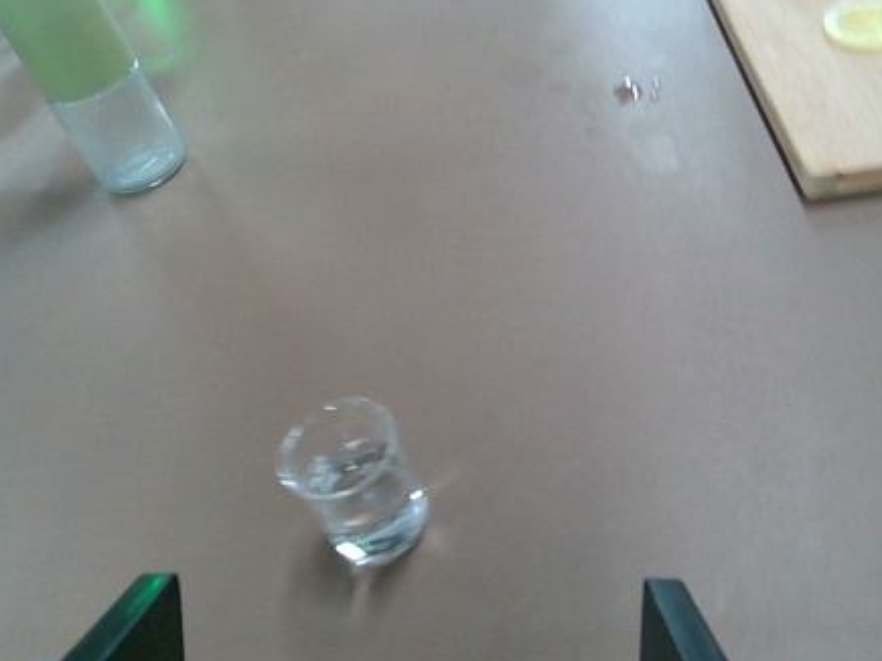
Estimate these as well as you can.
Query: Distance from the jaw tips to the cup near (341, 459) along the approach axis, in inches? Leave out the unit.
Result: 7.8
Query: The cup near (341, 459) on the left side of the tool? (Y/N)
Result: Y
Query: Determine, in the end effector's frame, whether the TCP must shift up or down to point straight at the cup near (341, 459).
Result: down
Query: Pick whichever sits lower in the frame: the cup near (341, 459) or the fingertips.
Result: the fingertips
